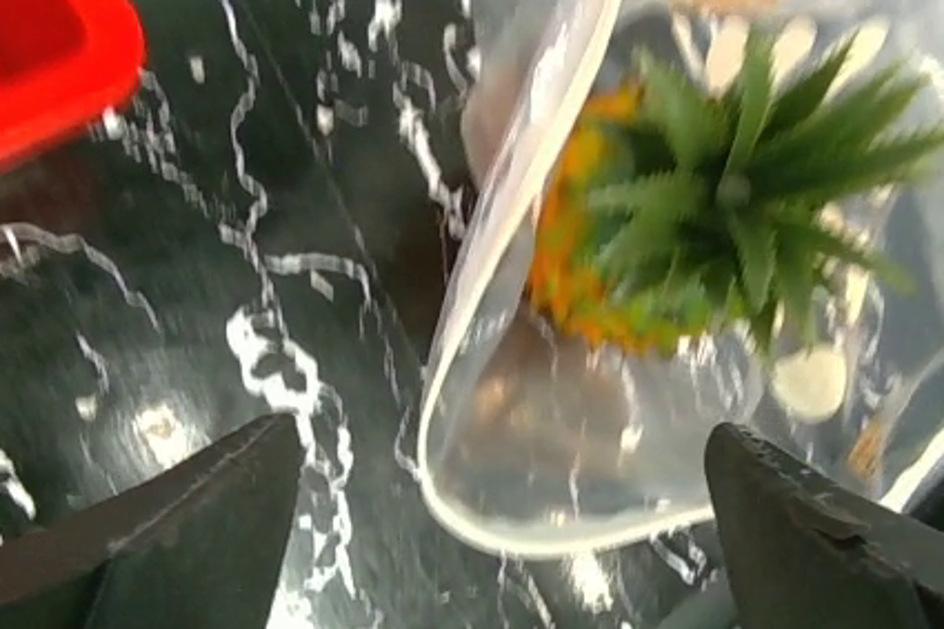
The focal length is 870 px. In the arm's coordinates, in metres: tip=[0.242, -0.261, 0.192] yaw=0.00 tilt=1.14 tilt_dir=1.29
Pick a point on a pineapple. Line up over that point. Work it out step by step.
Pineapple: pixel (680, 227)
Where the gripper would land: (241, 465)
Offset right in the picture ≈ 0.083 m
Offset up in the picture ≈ 0.064 m
Picture right, in the arm's axes = (cos(yaw), sin(yaw)) = (cos(0.00), sin(0.00)) = (1.000, 0.000)
Picture up, in the arm's axes = (-sin(yaw), cos(yaw)) = (0.000, 1.000)
Move = offset right * picture right + offset up * picture up = 0.083 * (1.000, 0.000) + 0.064 * (0.000, 1.000) = (0.083, 0.064) m
Goal = tip + move = (0.242, -0.261) + (0.083, 0.064) = (0.325, -0.197) m
Length of the move = sqrt(0.083^2 + 0.064^2) = 0.105 m
Lined up before moving (within 0.02 m)? 0.105 >= 0.02, so no
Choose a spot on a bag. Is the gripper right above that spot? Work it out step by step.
Bag: pixel (558, 441)
Where the gripper would land: (241, 465)
Offset right in the picture ≈ 0.131 m
Offset up in the picture ≈ 0.013 m
Picture right, in the arm's axes = (cos(yaw), sin(yaw)) = (cos(0.00), sin(0.00)) = (1.000, 0.000)
Picture up, in the arm's axes = (-sin(yaw), cos(yaw)) = (0.000, 1.000)
Move = offset right * picture right + offset up * picture up = 0.131 * (1.000, 0.000) + 0.013 * (0.000, 1.000) = (0.131, 0.013) m
Goal = tip + move = (0.242, -0.261) + (0.131, 0.013) = (0.373, -0.248) m
Length of the move = sqrt(0.131^2 + 0.013^2) = 0.132 m
Lined up (within 0.02 m)? 0.132 >= 0.02, so no
